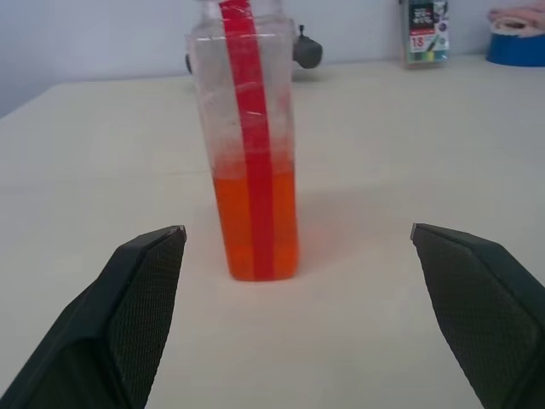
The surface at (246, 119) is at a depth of 14.6 centimeters.
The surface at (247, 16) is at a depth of 13.3 centimeters.
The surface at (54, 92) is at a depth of 55.8 centimeters.
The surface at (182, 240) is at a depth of 10.3 centimeters.
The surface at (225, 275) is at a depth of 19.5 centimeters.
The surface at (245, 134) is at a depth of 14.9 centimeters.
